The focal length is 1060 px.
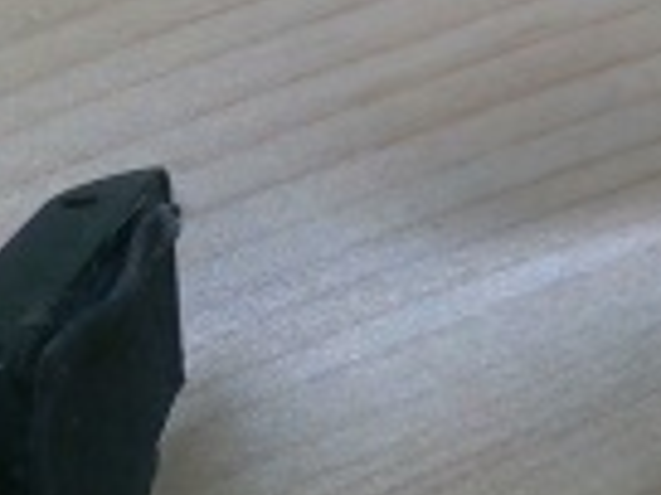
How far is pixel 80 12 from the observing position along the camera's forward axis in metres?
0.137

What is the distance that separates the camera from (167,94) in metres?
0.131

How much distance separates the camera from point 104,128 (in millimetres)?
129

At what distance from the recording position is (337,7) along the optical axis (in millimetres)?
137

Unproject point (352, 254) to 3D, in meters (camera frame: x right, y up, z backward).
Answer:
(0.003, -0.001, -0.121)

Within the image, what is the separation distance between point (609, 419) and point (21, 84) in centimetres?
8.0

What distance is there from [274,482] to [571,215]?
1.81 inches

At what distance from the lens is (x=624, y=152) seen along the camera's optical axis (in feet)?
0.417

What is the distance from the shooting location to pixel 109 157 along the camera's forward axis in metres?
0.127

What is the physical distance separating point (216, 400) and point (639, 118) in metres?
0.062

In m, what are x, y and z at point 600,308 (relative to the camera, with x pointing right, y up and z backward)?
(0.031, -0.007, -0.118)

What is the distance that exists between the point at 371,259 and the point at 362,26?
0.110ft

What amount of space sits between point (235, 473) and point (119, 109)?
0.047 meters

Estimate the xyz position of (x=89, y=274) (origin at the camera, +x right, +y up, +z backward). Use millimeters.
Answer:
(-18, -2, -80)

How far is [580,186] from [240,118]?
42 millimetres

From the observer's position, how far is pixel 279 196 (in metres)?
0.125

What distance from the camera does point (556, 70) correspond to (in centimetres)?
13.3

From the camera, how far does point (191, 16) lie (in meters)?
0.136
